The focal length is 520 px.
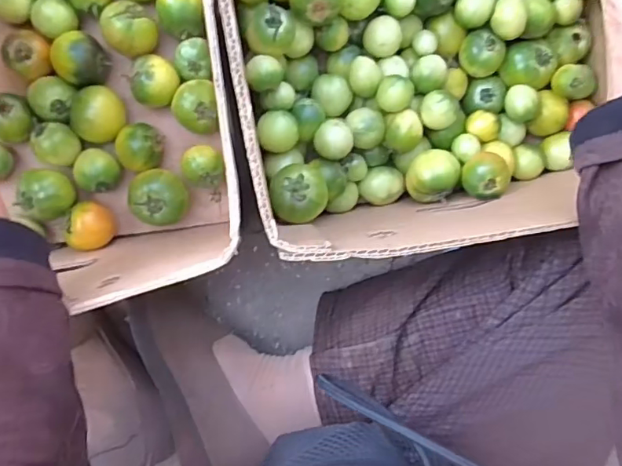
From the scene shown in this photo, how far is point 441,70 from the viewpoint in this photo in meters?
0.463

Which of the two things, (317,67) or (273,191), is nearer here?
(273,191)

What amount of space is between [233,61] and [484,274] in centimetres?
25.1

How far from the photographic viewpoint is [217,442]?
0.431m

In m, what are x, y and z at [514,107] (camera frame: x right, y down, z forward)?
(0.189, -0.117, 0.482)

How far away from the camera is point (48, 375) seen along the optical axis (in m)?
0.273

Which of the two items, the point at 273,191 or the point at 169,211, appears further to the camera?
the point at 169,211

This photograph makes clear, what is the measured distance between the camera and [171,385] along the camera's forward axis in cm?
44.2

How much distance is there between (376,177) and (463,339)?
0.563 ft

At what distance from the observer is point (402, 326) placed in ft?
1.378

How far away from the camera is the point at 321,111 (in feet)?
1.493

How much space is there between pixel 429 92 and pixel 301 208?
167mm

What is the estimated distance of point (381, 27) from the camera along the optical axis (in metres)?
0.456

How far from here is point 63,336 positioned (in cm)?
29.7

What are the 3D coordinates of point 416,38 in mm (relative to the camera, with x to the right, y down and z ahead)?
(97, -178, 476)

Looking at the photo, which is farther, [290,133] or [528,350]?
[290,133]

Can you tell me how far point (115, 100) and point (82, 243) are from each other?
0.422 feet

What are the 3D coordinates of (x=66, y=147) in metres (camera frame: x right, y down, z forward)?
(-0.215, -0.076, 0.465)

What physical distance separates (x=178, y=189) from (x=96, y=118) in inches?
3.58

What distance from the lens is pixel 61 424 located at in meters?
0.265

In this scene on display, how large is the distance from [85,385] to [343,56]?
35.7 centimetres

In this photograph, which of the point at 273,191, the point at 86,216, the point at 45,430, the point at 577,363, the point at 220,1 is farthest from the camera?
the point at 86,216

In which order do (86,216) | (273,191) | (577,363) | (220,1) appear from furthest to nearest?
(86,216), (273,191), (577,363), (220,1)
